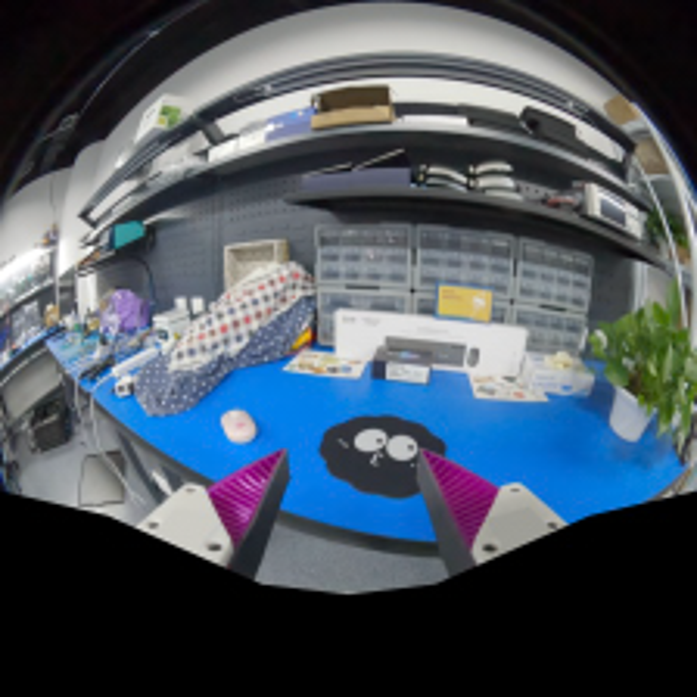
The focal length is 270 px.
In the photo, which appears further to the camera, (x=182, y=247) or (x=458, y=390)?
(x=182, y=247)

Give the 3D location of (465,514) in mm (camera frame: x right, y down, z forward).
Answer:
(45, 65, 84)

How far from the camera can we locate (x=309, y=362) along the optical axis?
0.78 metres

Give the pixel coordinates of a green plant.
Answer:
(648, 362)

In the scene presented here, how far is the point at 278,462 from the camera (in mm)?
136

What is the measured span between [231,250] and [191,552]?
1109 millimetres

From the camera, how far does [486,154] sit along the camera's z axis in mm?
626

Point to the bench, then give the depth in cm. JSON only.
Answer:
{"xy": [499, 446], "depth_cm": 41.6}

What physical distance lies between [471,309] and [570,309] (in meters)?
0.36

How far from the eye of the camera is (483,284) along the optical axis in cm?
67.6

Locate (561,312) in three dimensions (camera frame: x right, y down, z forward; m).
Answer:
(0.632, -0.104, 0.619)

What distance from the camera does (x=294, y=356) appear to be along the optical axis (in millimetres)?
821

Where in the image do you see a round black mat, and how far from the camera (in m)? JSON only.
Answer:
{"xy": [378, 452], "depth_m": 0.425}

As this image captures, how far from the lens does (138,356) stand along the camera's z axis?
743 mm

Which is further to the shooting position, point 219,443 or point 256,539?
point 219,443

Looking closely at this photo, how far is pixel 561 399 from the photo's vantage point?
21.06 inches

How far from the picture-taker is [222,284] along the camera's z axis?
44.30 inches

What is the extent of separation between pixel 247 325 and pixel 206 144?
0.97 m

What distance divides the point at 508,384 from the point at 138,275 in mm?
2019

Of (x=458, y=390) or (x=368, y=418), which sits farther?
(x=458, y=390)
